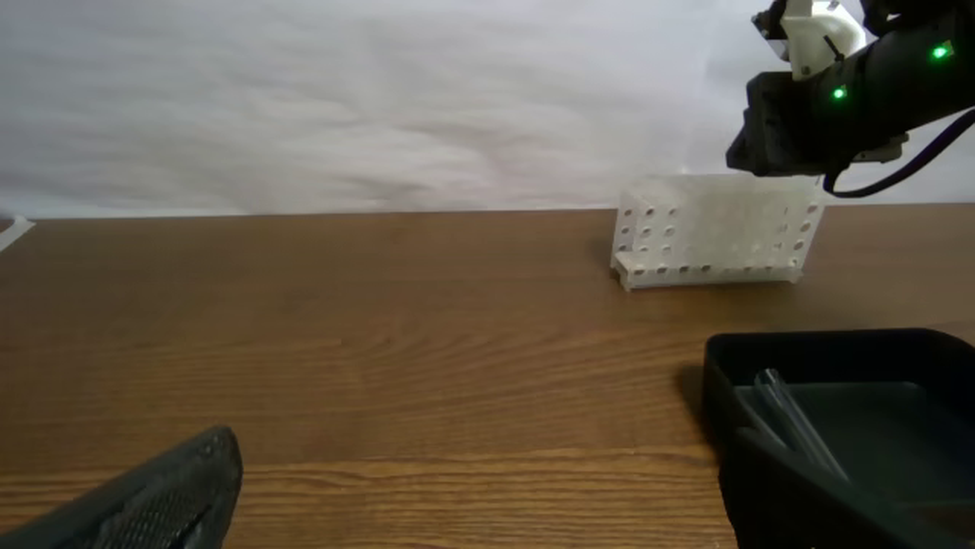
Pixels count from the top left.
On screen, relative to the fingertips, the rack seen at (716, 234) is higher.
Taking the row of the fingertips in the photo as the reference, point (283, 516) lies below it.
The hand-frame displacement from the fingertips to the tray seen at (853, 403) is 250mm right, 158mm down and 212mm forward.
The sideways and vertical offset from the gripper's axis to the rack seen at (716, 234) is 196mm right and 93mm down.
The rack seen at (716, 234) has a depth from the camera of 448mm.
